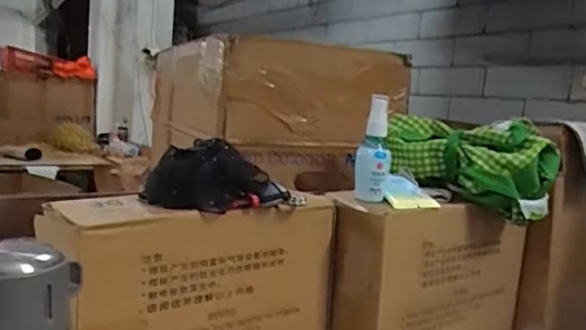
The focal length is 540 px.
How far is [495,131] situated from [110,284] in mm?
481

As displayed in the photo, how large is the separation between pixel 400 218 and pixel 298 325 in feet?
0.538

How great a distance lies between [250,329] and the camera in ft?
1.860

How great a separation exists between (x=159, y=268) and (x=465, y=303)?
39.3cm

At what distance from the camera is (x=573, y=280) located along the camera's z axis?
0.731 m

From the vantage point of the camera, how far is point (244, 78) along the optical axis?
78.0 centimetres

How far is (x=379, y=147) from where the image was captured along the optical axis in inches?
24.35

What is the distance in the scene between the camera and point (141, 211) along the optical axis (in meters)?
0.537

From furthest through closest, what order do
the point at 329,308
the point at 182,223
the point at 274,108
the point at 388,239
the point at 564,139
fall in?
the point at 274,108 → the point at 564,139 → the point at 329,308 → the point at 388,239 → the point at 182,223

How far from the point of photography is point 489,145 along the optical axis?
657 millimetres

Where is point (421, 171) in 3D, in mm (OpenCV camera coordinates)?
(166, 9, 702)

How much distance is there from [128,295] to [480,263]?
0.435 m

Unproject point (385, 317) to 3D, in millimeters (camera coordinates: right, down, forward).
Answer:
(100, 165, 589)

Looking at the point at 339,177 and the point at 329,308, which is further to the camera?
the point at 339,177

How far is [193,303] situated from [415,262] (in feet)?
0.813

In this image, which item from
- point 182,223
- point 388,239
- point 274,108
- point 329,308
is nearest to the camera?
point 182,223

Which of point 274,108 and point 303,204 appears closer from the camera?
point 303,204

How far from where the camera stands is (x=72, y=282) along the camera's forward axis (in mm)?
382

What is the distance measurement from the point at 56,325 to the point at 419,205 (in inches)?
15.70

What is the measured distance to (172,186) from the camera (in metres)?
0.523

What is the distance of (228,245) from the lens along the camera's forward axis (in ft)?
1.733

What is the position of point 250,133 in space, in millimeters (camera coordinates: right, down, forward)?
(-64, -48, 821)

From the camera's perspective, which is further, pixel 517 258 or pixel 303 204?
pixel 517 258
